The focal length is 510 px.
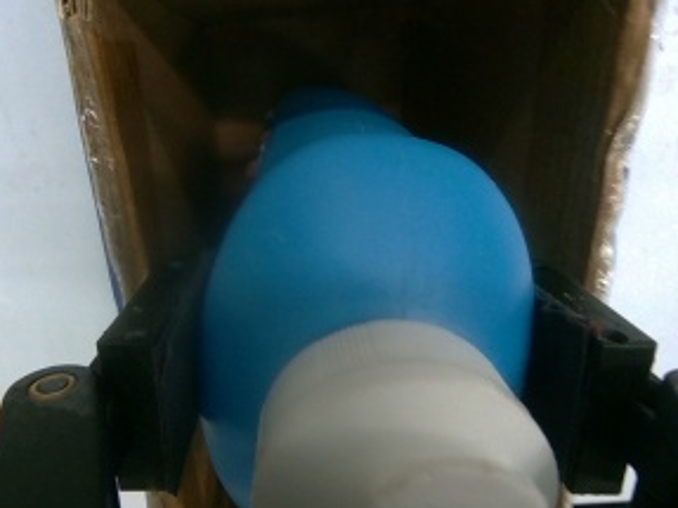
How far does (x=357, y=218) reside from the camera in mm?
78

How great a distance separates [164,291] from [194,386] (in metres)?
0.017

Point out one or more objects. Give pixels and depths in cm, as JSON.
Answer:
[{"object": "bottle", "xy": [367, 263], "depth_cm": 7.6}, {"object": "white cap", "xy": [402, 443], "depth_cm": 5.2}]

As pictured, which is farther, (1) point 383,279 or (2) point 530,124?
(2) point 530,124

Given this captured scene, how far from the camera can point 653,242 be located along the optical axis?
1.018 feet

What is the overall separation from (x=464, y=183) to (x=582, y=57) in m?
0.050

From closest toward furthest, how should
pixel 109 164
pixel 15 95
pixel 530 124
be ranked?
1. pixel 109 164
2. pixel 530 124
3. pixel 15 95

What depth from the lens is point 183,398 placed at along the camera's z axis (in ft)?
0.260

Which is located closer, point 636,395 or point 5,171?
point 636,395

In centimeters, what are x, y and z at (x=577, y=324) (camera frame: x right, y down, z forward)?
(3.6, 1.1, 8.0)

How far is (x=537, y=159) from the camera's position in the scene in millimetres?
132

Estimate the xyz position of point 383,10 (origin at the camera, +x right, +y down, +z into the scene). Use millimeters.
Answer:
(22, -120, 255)

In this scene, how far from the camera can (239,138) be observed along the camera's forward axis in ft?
0.881

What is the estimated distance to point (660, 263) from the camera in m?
0.315

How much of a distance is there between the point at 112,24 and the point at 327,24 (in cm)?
17.5

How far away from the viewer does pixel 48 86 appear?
0.820ft

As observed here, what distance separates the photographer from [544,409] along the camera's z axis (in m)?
0.088
